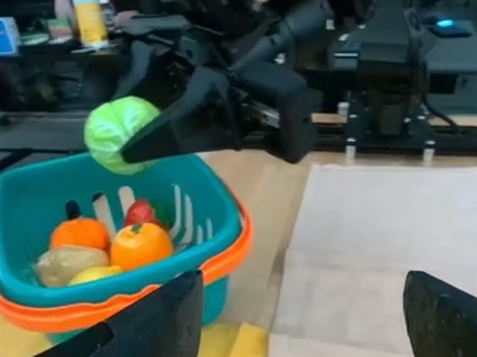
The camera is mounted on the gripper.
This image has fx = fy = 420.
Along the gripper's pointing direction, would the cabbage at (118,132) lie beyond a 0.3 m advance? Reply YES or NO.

NO

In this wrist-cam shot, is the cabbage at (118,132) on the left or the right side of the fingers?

Left

